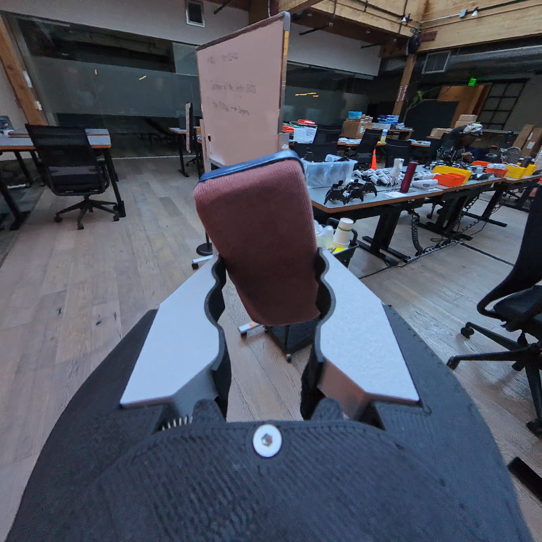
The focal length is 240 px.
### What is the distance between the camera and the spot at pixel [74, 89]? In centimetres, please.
499.6 centimetres, roughly.

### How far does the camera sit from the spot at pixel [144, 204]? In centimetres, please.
That's 344.7 centimetres.

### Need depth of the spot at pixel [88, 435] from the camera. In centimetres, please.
Around 5.4 centimetres.

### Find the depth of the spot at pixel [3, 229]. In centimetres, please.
259.6 centimetres.

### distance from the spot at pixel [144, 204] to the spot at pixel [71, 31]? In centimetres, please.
I get 430.7 centimetres.

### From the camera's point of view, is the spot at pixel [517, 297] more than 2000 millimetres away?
no

